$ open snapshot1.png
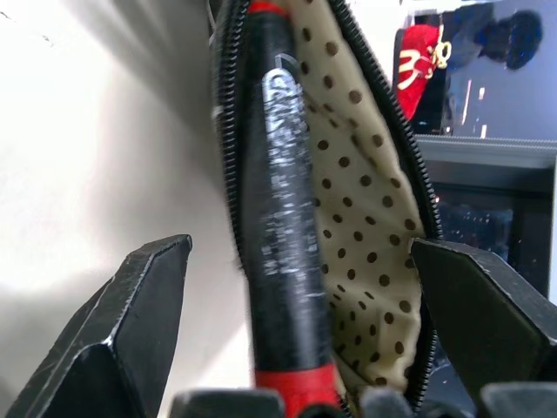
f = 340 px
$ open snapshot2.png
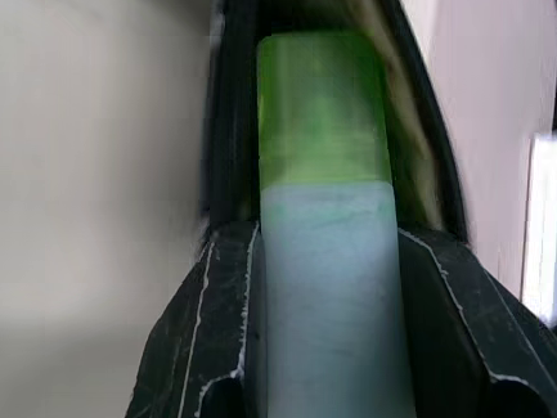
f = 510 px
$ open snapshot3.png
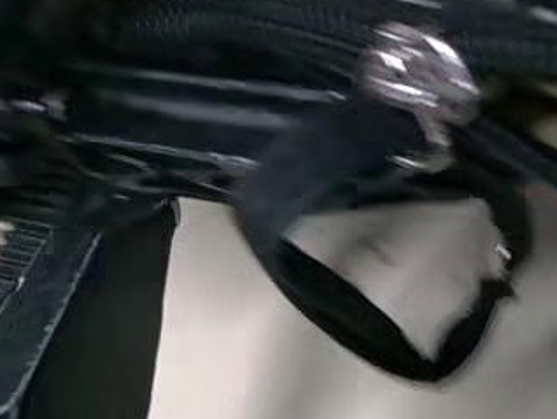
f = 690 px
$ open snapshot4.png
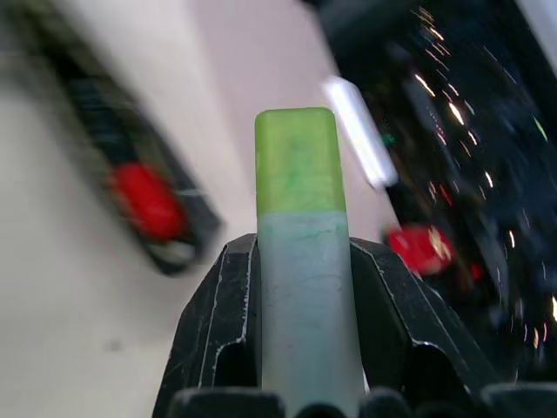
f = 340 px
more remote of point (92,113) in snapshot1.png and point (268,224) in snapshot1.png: Point (92,113) in snapshot1.png.
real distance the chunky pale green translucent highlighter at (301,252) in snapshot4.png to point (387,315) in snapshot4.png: 0.028 metres.
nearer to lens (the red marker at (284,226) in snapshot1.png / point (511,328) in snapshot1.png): Point (511,328) in snapshot1.png.
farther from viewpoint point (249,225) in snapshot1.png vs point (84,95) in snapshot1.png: Point (84,95) in snapshot1.png.
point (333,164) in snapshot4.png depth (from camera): 0.098 metres.
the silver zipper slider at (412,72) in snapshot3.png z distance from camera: 0.070 metres.
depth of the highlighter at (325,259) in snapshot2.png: 0.088 metres.
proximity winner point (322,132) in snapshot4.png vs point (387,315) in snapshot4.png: Point (387,315) in snapshot4.png.
